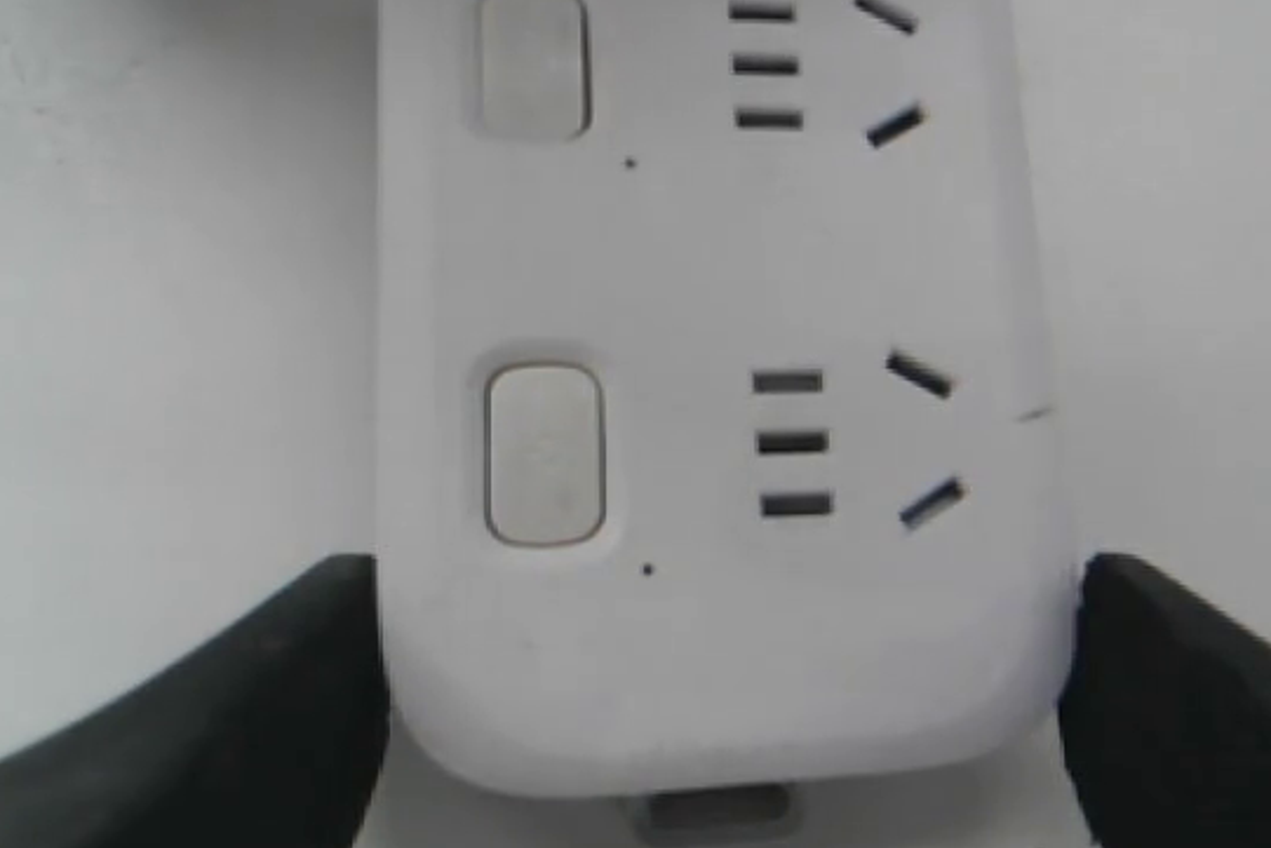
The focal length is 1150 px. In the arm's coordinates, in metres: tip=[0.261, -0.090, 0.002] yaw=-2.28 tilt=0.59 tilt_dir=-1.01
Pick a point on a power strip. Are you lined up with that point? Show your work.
Power strip: at (724, 510)
Spot straight below the gripper: (740, 685)
Error right in the image: about -0.005 m
Error up in the image: about 0.017 m
Image right, in the arm's axes = (cos(yaw), sin(yaw)) = (cos(-2.28), sin(-2.28)) = (-0.651, -0.759)
Image up, in the arm's axes = (-sin(yaw), cos(yaw)) = (0.759, -0.651)
Move = error right * image right + error up * image up = -0.005 * (-0.651, -0.759) + 0.017 * (0.759, -0.651) = (0.016, -0.007) m
Target = tip + move = (0.261, -0.090) + (0.016, -0.007) = (0.277, -0.097) m
Distance to move = sqrt(0.016^2 + (-0.007)^2) = 0.017 m
Lined up (within 0.02 m)? 0.017 < 0.02, so yes
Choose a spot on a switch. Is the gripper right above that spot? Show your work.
Switch: at (543, 407)
Spot straight below the gripper: (740, 685)
Error right in the image: about -0.022 m
Error up in the image: about 0.026 m
Image right, in the arm's axes = (cos(yaw), sin(yaw)) = (cos(-2.28), sin(-2.28)) = (-0.651, -0.759)
Image up, in the arm's axes = (-sin(yaw), cos(yaw)) = (0.759, -0.651)
Move = error right * image right + error up * image up = -0.022 * (-0.651, -0.759) + 0.026 * (0.759, -0.651) = (0.034, 0.000) m
Target = tip + move = (0.261, -0.090) + (0.034, 0.000) = (0.295, -0.090) m
Distance to move = sqrt(0.034^2 + 0.000^2) = 0.034 m
Lined up (within 0.02 m)? 0.034 >= 0.02, so no
